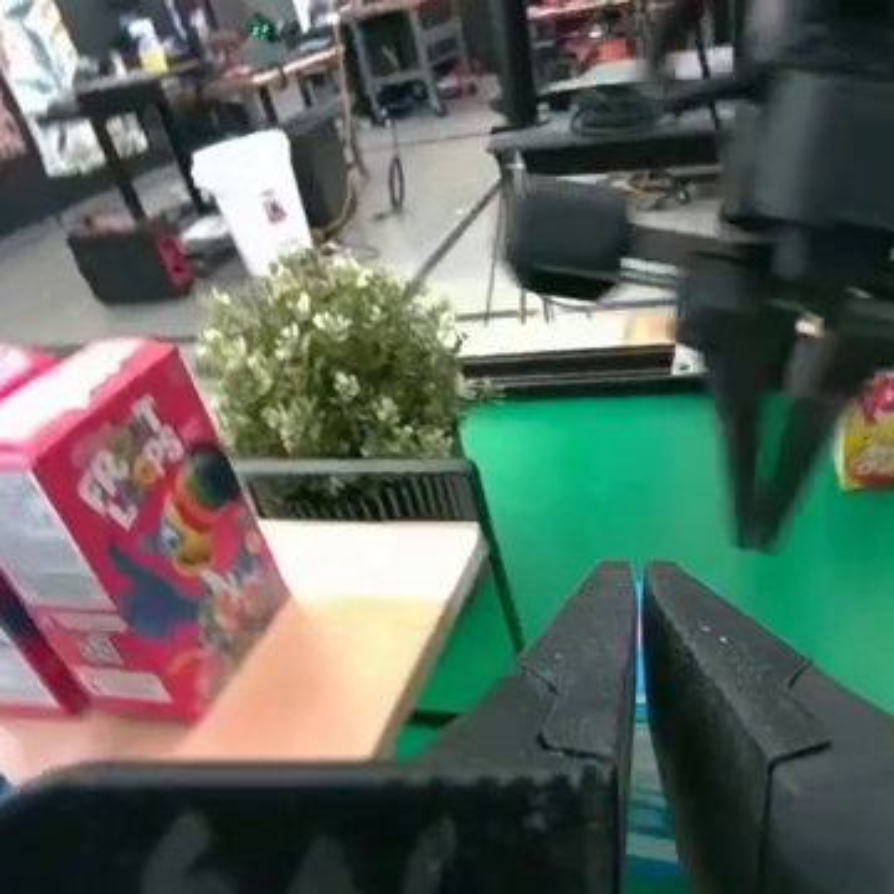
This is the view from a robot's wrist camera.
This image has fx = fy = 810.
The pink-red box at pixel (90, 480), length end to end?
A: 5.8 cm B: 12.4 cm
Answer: B
